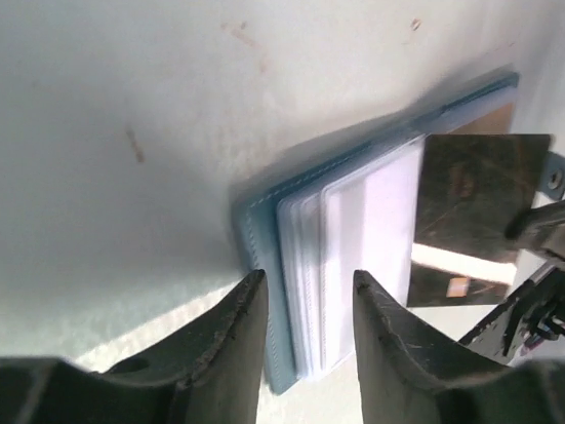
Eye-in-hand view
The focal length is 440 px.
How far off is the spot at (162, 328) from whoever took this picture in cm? About 14.1cm.
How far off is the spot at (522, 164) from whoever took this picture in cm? About 17.2cm.
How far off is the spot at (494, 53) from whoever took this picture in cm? About 19.1cm.
